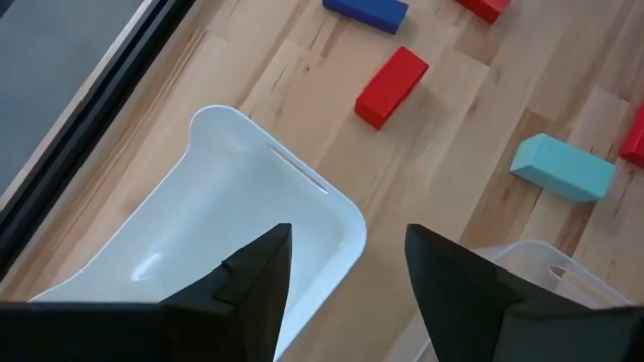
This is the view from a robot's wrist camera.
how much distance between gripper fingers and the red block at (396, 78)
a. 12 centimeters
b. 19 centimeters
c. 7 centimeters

b

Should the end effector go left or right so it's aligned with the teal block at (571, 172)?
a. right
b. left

a

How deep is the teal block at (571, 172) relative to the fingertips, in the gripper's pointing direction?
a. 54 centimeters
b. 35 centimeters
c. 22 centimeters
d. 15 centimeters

d

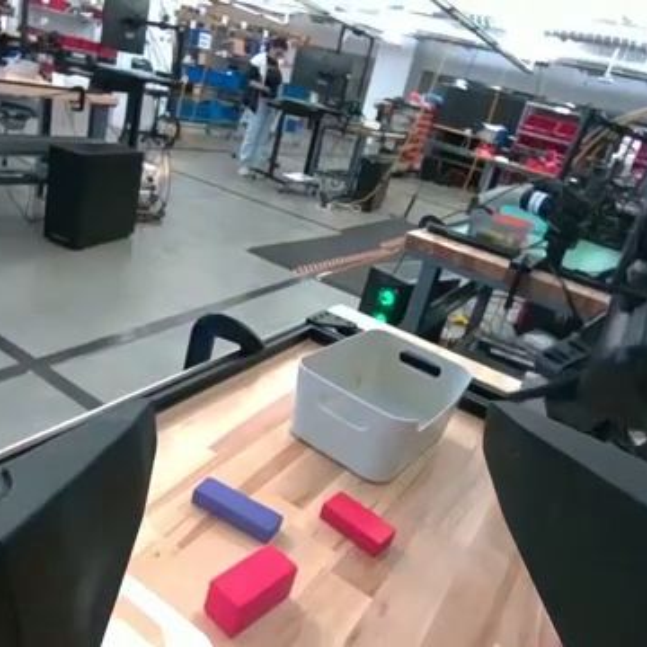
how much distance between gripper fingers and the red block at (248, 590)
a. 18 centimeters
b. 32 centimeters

b

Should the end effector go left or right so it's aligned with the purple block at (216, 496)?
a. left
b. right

a

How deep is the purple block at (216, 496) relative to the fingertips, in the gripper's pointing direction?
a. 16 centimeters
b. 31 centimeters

b

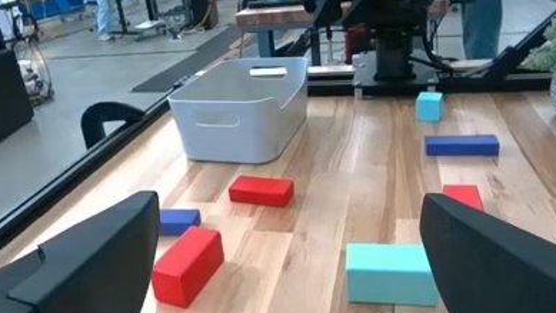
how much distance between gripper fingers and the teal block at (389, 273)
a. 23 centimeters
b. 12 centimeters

a

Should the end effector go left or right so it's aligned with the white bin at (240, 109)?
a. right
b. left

b

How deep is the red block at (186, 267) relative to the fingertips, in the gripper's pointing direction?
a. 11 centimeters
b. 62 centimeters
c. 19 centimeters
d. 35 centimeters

c

